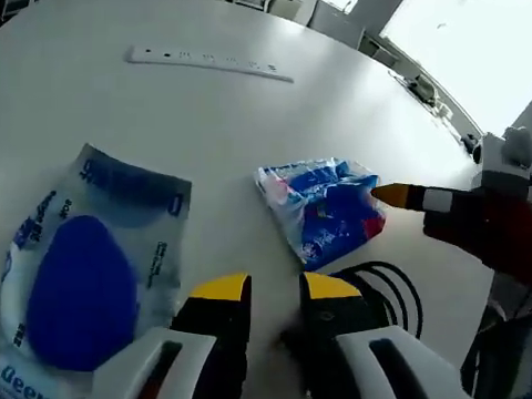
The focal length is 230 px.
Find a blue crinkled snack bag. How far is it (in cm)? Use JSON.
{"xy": [323, 212], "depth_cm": 20.8}
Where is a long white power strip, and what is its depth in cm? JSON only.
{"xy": [207, 63], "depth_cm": 32.5}
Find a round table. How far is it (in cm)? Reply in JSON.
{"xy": [246, 120], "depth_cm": 27.6}
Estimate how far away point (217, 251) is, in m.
0.16
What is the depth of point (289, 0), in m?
2.63
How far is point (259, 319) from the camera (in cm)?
14.2
